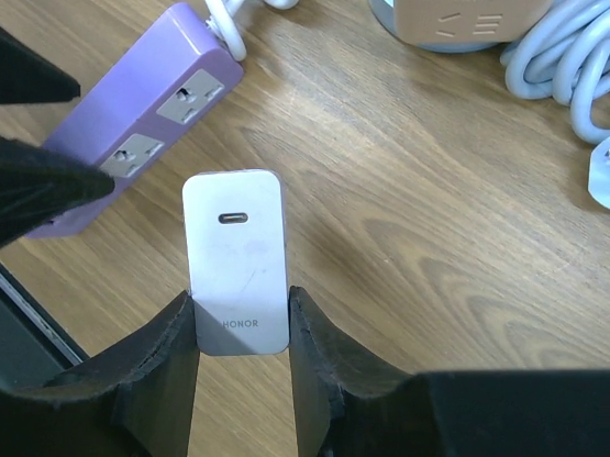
If the rule is 'grab the purple power strip unless it is farther from the camera than the white rectangular HONOR charger plug', should the purple power strip be grabbed?
no
To stretch a string straight from the camera to one object, which needs the shorter string, the white rectangular HONOR charger plug or the purple power strip?
the white rectangular HONOR charger plug
